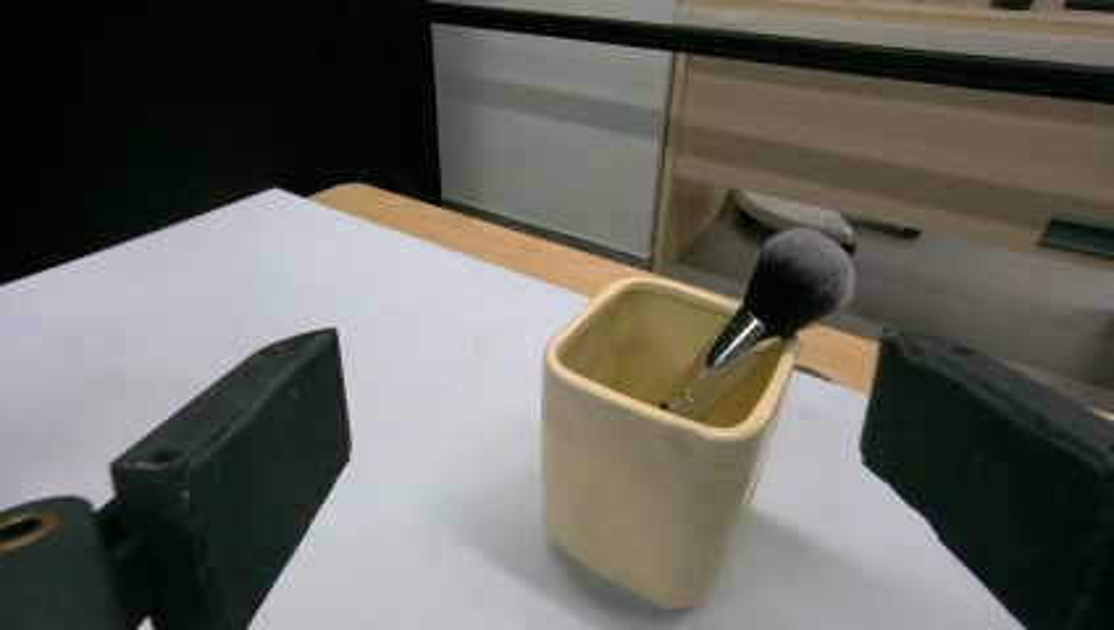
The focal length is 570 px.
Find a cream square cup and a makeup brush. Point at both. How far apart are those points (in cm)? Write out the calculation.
Cream square cup: at (652, 473), depth ≈ 19.4 cm
Makeup brush: at (802, 279), depth ≈ 20.3 cm
Offset in the image plane ≈ 8.6 cm
Depth offset = 20.3 − 19.4 = 0.9 cm
Straight-line distance = √(offset in the image plane² + depth offset²) = √(8.6² + 0.9²) = 8.6 cm
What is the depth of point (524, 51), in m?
1.542
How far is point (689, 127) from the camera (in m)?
1.418
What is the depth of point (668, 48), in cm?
103.4
